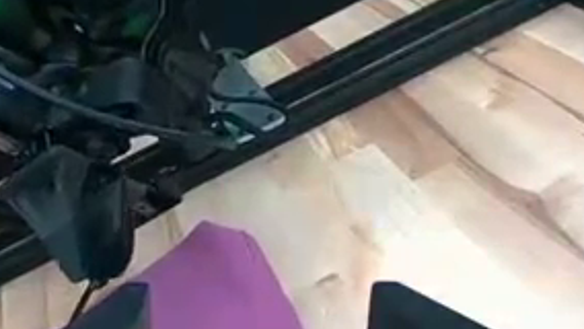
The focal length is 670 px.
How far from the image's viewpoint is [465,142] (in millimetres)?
548

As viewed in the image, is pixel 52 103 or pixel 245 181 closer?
pixel 52 103

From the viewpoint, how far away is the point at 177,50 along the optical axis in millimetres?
537

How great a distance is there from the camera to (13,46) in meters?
0.422

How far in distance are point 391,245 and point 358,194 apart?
64 mm

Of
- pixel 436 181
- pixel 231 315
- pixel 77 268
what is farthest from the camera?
pixel 436 181

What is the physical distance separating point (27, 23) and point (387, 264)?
0.295 m

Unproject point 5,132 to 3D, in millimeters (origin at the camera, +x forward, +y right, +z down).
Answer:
(379, -171, -19)

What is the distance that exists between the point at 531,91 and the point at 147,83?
0.322m

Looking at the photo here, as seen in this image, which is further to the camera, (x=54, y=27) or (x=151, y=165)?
(x=151, y=165)

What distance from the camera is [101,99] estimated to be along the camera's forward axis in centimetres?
41.9

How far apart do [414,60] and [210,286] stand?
0.302 m

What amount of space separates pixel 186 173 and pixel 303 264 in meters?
0.171

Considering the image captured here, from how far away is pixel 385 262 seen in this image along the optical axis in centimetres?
47.5

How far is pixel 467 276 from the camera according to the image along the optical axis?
0.446 meters

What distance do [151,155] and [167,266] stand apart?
5.43 inches

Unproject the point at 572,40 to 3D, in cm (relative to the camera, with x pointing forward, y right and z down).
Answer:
(61.2, 23.5, -10.5)

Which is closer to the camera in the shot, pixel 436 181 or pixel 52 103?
pixel 52 103

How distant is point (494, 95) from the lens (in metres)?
0.585

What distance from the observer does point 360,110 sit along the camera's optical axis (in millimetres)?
627

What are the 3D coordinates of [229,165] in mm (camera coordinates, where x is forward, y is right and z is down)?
(617, -60, 1)

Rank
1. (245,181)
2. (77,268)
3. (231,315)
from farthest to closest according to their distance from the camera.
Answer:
1. (245,181)
2. (231,315)
3. (77,268)

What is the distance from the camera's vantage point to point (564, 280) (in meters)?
0.424
